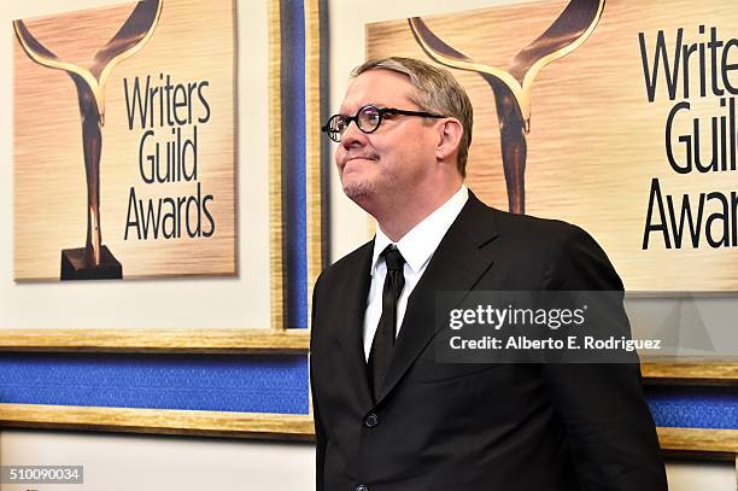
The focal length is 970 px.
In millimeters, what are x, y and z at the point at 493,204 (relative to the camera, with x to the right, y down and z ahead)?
(267, -88, 2062)

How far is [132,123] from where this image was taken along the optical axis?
245cm

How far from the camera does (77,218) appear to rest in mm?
2498

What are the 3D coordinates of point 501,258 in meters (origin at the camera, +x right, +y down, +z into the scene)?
(0.24, 0.02, 1.74)

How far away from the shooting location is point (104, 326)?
8.12 feet

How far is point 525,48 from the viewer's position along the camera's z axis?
204 cm

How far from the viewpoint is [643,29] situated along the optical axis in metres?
1.94

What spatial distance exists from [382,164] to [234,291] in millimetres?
666

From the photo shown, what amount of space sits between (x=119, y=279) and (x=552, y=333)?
47.9 inches

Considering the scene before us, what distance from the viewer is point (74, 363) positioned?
2508mm

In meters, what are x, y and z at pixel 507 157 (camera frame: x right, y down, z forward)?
(0.29, -0.19, 2.05)

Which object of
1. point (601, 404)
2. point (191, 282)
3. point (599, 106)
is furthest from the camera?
point (191, 282)

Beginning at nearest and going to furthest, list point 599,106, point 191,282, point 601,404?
point 601,404, point 599,106, point 191,282

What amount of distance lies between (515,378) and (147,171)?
46.6 inches

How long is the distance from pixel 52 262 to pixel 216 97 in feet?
2.07

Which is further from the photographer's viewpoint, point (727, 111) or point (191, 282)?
point (191, 282)

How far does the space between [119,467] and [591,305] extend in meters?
1.35

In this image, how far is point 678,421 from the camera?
1925 mm

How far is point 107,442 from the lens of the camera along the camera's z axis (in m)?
2.47

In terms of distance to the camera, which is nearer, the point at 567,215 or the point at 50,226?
the point at 567,215

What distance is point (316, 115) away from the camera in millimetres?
2250

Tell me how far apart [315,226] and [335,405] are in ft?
1.77

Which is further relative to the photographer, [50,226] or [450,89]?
[50,226]
